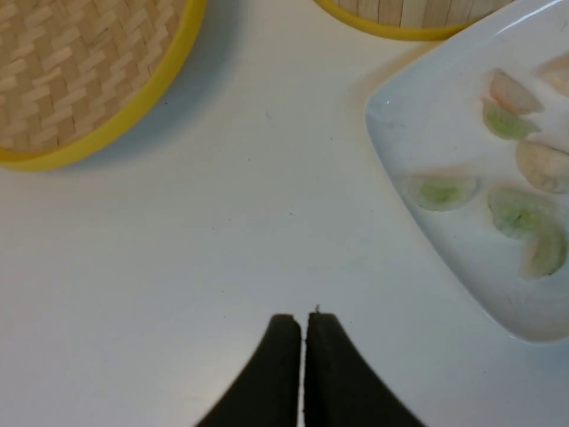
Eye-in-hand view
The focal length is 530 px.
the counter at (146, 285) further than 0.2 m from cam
yes
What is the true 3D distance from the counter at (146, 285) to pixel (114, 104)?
about 0.142 m
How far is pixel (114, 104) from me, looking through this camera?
about 0.406 m
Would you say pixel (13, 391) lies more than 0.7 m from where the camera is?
no
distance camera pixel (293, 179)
about 0.435 m
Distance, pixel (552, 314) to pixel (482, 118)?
about 0.156 m
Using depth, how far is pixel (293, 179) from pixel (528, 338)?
about 0.209 m
